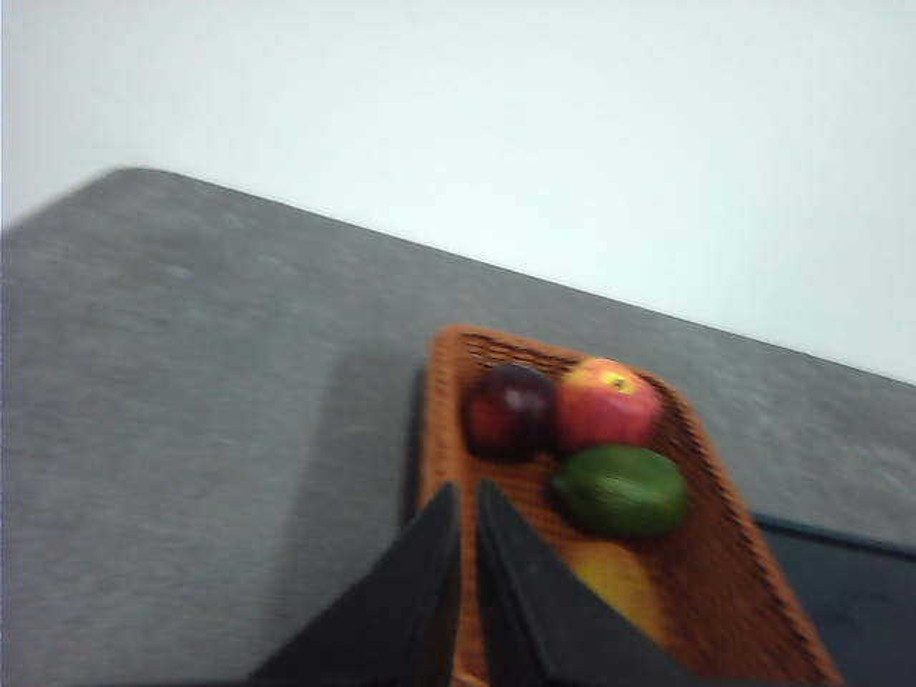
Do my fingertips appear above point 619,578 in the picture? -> Yes
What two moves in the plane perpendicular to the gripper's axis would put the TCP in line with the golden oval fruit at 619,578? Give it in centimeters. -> right: 7.1, down: 14.3
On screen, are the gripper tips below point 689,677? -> No
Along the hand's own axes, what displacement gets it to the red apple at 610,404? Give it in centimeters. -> right: 9.0, down: 11.2, forward: 27.3
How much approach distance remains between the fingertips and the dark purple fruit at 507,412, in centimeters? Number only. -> 26.0
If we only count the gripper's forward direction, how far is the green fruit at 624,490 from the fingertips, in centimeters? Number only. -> 21.9
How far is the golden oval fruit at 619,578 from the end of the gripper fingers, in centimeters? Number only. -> 21.6
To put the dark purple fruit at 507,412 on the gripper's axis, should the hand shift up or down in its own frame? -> down
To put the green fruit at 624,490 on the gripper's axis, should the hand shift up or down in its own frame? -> down
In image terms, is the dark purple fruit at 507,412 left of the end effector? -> No
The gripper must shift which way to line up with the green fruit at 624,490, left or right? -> right
